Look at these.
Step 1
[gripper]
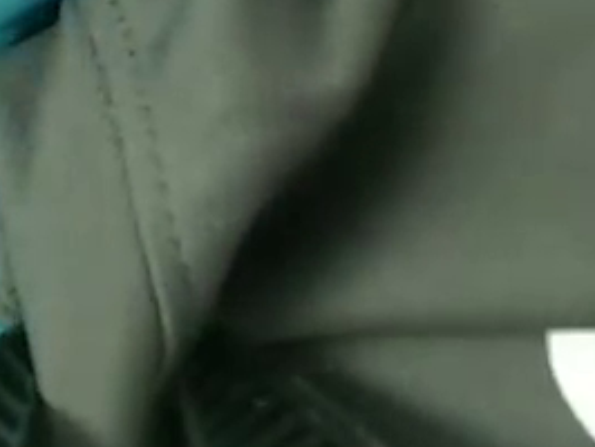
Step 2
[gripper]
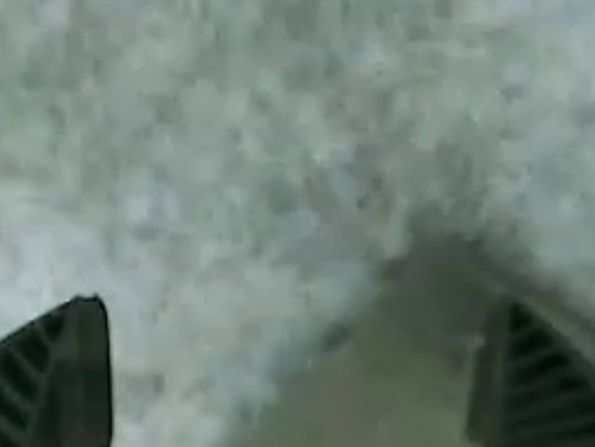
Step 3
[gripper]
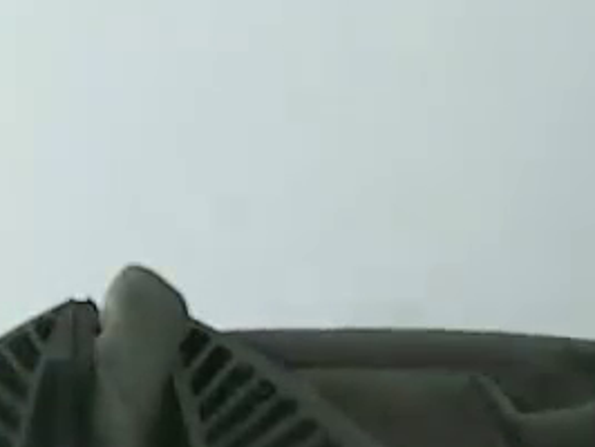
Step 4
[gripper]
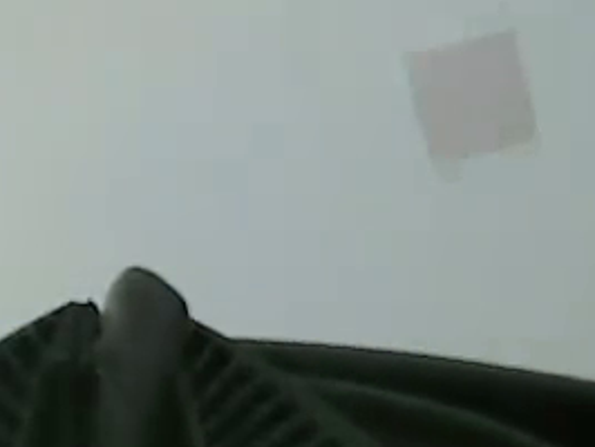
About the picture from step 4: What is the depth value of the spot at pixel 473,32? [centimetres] approx. 53.2 centimeters
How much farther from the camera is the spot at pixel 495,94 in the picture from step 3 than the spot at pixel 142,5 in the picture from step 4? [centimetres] 8.2 centimeters
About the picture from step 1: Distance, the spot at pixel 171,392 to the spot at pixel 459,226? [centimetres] approx. 3.8 centimeters
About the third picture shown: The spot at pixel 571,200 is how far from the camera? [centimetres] approx. 61.6 centimeters
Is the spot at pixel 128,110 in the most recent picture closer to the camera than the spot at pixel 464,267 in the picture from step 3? yes
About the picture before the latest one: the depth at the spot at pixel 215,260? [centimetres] approx. 58.2 centimeters
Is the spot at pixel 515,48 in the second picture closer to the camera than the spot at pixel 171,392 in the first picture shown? no
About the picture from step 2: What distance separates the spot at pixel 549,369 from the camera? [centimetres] approx. 11.6 centimeters
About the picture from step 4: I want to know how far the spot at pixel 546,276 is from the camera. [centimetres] approx. 56.5 centimeters
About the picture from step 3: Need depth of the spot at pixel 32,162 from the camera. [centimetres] approx. 53.7 centimeters
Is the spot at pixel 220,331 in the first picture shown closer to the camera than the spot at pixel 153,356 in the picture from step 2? yes
